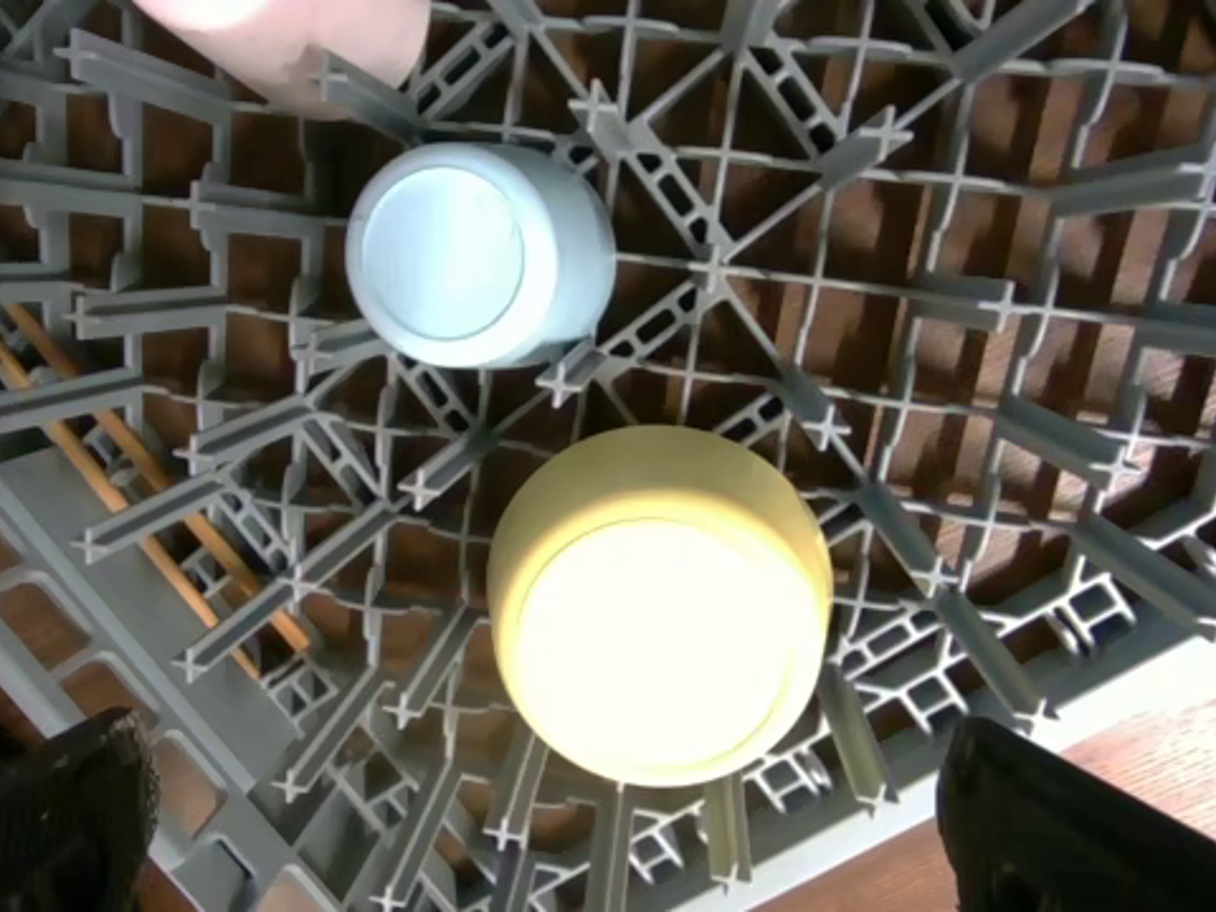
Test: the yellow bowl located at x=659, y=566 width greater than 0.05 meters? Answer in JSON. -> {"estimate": true}
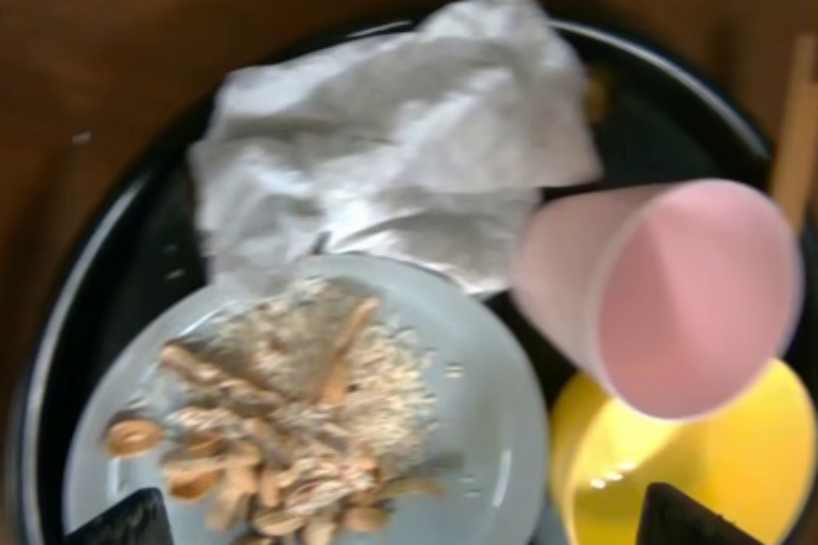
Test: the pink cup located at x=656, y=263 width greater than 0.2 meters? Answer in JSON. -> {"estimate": false}
